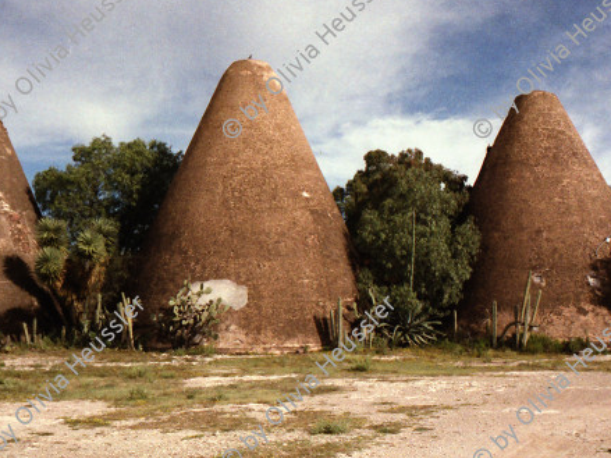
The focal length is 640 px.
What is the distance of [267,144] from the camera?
22845mm

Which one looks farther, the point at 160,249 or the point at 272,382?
the point at 160,249

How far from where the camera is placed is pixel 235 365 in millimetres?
16316

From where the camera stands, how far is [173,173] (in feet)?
94.9

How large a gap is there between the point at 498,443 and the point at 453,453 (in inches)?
26.0

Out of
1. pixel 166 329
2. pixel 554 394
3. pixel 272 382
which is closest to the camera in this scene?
pixel 554 394

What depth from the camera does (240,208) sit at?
2153cm

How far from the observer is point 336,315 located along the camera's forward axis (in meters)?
20.7

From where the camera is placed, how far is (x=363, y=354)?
18933 mm

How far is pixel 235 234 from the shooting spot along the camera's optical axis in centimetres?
2109

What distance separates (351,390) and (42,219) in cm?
1448

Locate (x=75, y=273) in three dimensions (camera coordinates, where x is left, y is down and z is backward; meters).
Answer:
(7.16, 1.39, -19.89)

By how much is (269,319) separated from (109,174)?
11461 mm

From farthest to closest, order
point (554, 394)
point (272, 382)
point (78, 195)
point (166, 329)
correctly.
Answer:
point (78, 195), point (166, 329), point (272, 382), point (554, 394)

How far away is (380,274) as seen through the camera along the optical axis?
22.2m

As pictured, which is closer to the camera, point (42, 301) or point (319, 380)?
point (319, 380)

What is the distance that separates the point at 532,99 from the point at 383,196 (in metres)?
7.15

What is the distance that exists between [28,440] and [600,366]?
1305 cm

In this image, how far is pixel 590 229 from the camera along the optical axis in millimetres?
22176

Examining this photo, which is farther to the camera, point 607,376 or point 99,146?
point 99,146

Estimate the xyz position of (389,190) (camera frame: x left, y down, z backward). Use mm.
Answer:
(-3190, -1490, -24239)

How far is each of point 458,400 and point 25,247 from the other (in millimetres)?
17014

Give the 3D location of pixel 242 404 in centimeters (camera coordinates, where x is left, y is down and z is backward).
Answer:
(100, 281, -1023)
